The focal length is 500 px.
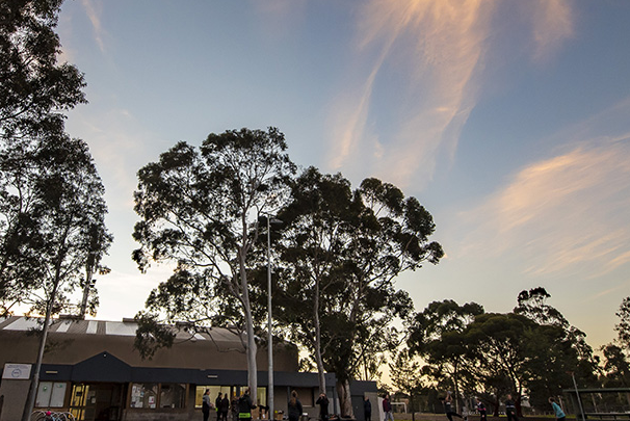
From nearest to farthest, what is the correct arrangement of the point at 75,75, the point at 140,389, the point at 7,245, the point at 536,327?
the point at 75,75, the point at 7,245, the point at 140,389, the point at 536,327

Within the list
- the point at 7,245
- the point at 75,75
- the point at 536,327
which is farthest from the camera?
the point at 536,327

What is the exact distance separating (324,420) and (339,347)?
15.1 metres

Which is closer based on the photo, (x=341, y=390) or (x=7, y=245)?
(x=7, y=245)

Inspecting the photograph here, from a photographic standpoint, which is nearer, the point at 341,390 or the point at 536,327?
the point at 341,390

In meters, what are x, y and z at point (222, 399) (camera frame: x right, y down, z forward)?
(-5.49, 10.80, 29.42)

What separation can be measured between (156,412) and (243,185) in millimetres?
16278

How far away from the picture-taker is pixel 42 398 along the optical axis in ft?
103

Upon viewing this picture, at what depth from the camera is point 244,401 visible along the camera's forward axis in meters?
21.4

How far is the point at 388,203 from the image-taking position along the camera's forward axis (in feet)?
119

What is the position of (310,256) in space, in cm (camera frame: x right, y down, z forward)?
(-53, 301, 3467)

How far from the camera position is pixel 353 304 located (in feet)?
119

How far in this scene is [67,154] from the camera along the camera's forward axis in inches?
902

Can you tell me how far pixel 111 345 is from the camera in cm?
4047

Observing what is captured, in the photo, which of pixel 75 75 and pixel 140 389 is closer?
pixel 75 75

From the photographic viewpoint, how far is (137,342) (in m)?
30.9

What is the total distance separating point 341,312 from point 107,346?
19625mm

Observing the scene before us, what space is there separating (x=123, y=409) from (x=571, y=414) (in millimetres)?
29803

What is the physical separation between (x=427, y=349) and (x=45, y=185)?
42702 mm

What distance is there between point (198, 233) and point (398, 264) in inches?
572

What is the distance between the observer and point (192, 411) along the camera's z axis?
35.1 metres

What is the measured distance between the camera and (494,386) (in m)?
54.5

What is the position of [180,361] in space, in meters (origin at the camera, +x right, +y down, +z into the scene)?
(-11.38, 12.32, 41.65)
